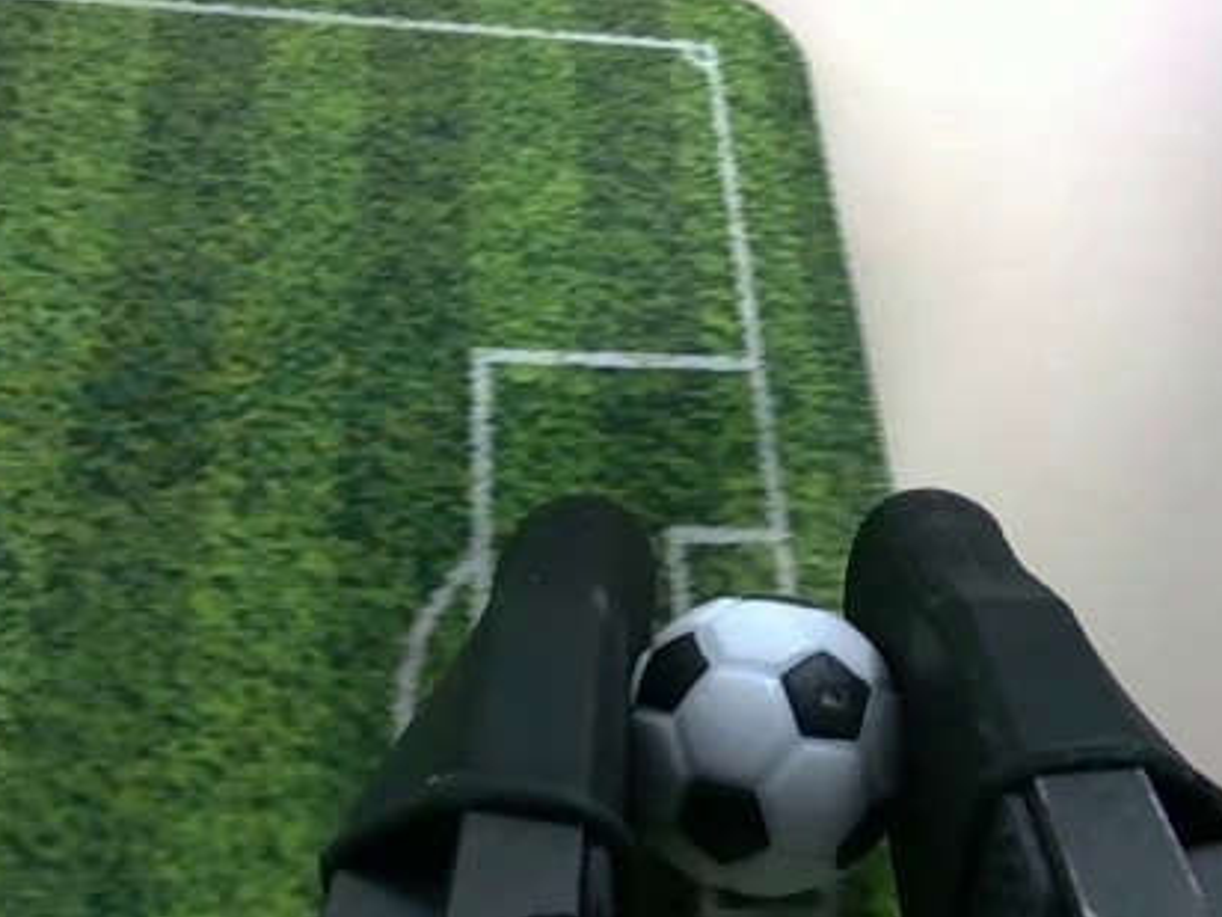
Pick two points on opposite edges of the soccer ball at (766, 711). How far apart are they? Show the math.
Physical size ≈ 2.1 cm
Endpoints: (761, 898), (770, 601)
Size in pixels = √((770 - 761)² + (898 - 601)²) = 297 px
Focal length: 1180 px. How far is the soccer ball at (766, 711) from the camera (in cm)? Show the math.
Depth = focal length × physical size / size in pixels = 1180 × 2.1 / 297 = 8.3 cm
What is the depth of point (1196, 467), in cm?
12.8
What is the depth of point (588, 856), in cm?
6.1
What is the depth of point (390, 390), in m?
0.115
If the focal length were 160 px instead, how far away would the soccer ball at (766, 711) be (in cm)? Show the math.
Depth = focal length × physical size / size in pixels = 160 × 2.1 / 297 = 1.1 cm
